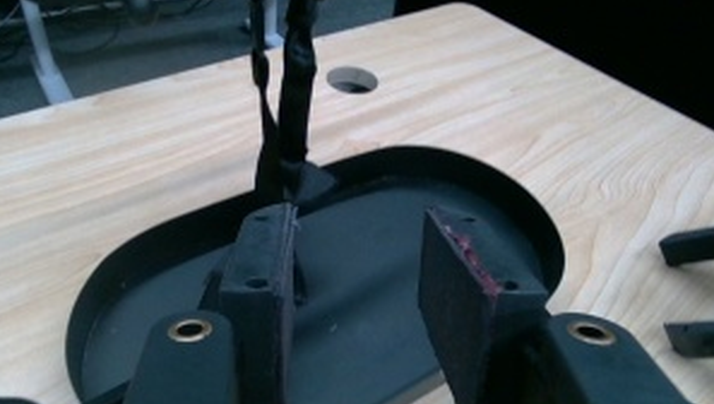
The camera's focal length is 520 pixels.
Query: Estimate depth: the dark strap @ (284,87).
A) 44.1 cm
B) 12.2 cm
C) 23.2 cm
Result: C
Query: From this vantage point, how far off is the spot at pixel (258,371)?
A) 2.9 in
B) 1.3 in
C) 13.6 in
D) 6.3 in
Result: A
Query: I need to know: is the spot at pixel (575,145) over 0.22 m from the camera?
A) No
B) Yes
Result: B
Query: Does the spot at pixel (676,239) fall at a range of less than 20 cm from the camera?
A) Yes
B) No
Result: B
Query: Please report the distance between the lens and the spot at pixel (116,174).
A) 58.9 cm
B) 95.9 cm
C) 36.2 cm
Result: C
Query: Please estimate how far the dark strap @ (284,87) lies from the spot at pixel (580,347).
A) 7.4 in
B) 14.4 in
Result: A
